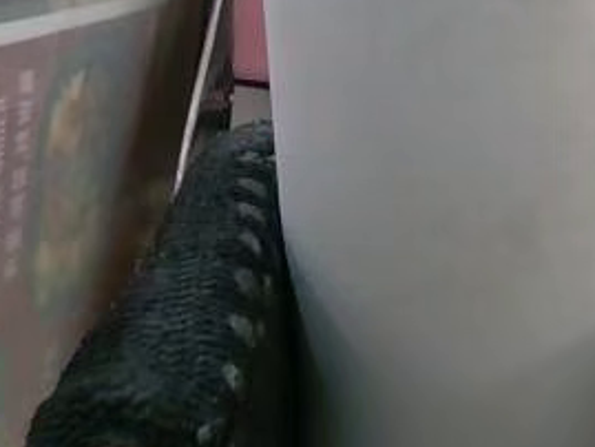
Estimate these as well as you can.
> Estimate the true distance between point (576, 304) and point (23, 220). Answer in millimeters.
265 mm
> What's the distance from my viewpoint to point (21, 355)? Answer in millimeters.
327 mm
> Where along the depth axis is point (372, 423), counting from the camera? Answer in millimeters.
71 mm
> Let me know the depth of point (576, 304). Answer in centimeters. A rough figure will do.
6 cm
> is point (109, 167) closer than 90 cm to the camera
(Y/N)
Y
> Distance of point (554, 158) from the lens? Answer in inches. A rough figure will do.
2 in
